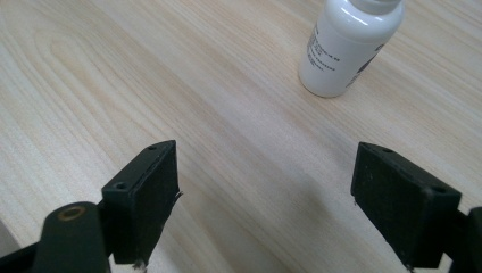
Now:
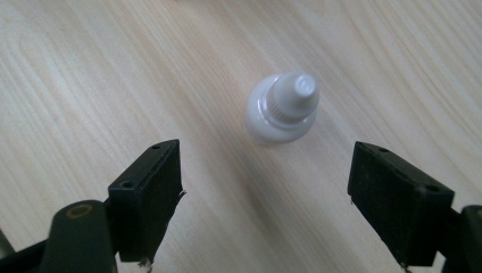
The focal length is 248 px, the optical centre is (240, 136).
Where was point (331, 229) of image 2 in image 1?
[438, 174]
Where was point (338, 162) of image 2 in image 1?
[412, 101]
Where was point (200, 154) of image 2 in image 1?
[263, 119]
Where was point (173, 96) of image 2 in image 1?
[219, 68]
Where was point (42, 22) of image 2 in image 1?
[74, 26]
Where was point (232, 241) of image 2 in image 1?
[329, 213]
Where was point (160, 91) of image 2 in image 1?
[205, 66]
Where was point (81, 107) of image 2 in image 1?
[120, 95]
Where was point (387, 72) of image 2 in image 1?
[421, 15]
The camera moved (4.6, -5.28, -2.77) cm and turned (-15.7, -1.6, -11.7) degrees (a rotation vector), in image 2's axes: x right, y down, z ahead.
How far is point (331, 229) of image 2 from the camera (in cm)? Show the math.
Same point in image 1: (438, 174)
Lens distortion: small
With the camera's turn undone = (438, 174) rotated by (15.7, 1.6, 11.7) degrees = (439, 146)
Shift in x = 439 - 331 = 108 px
Pixels from centre = 439 - 240 = 199 px
Depth = (focal length · move right - pixels from centre · move ahead) / shift = (248 · 4.6 - 199 · (-2.77)) / 108 = (1140.8 - (-551.23)) / 108 = 1692.03 / 108 = 15.7 cm
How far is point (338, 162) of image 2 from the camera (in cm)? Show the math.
Same point in image 1: (412, 101)
Lens distortion: small
With the camera's turn undone = (412, 101) rotated by (15.7, 1.6, 11.7) degrees = (444, 67)
Shift in x = 444 - 338 = 106 px
Pixels from centre = 444 - 240 = 204 px
Depth = (focal length · move right - pixels from centre · move ahead) / shift = (248 · 4.6 - 204 · (-2.77)) / 106 = (1140.8 - (-565.08)) / 106 = 1705.88 / 106 = 16.1 cm
